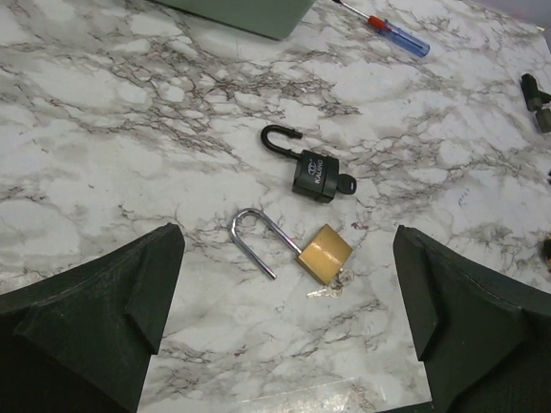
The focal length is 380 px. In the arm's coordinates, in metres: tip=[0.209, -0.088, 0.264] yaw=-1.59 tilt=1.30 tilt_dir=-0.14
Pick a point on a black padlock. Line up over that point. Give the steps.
Black padlock: pixel (317, 179)
Going straight down, the gripper lands at: (193, 302)
Error right in the picture ≈ 0.122 m
Error up in the picture ≈ 0.140 m
Picture right, in the arm's axes = (cos(yaw), sin(yaw)) = (cos(-1.59), sin(-1.59)) = (-0.019, -1.000)
Picture up, in the arm's axes = (-sin(yaw), cos(yaw)) = (1.000, -0.019)
Move = error right × picture right + error up × picture up = 0.122 × (-0.019, -1.000) + 0.140 × (1.000, -0.019) = (0.138, -0.125) m
Target = tip + move = (0.209, -0.088) + (0.138, -0.125) = (0.347, -0.213) m
Distance to move = √(0.138² + (-0.125)²) = 0.186 m
Lined up before moving (within 0.02 m)? 0.186 ≥ 0.02, so no
